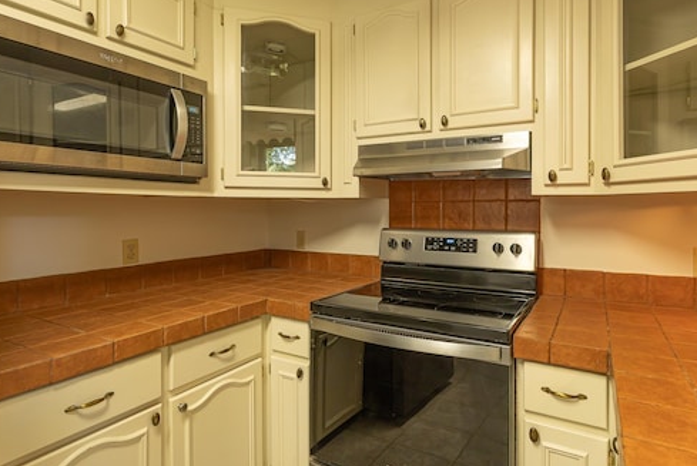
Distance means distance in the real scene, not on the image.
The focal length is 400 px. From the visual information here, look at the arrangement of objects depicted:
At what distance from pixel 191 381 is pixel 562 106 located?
1.58 m

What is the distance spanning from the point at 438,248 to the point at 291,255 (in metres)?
0.99

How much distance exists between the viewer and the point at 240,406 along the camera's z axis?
5.29 ft

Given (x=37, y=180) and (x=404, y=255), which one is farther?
(x=404, y=255)

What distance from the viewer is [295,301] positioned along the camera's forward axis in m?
1.62

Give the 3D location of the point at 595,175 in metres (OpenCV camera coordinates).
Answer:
(0.83, -0.19, 1.27)

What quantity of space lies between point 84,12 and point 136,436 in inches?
51.0

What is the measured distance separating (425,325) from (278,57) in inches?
54.3

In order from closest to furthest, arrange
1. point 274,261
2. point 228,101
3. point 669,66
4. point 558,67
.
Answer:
1. point 669,66
2. point 558,67
3. point 228,101
4. point 274,261

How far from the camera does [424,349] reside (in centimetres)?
126

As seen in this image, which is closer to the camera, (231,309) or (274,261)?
(231,309)

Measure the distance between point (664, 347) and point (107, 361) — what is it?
4.95 feet

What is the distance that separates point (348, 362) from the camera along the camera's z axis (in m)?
1.47

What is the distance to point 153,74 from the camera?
1.49 m

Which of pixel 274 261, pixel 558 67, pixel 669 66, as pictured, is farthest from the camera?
pixel 274 261

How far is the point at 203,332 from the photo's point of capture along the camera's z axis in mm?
1455

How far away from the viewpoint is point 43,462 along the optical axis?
110 cm

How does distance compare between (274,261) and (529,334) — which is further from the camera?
(274,261)

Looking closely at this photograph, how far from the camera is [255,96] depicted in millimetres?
1829

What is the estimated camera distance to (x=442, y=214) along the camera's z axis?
73.9 inches

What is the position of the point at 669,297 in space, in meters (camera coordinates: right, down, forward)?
(1.18, 0.24, 1.37)

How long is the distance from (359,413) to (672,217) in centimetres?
134

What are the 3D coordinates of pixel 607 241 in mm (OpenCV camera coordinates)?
(1024, 34, 1495)
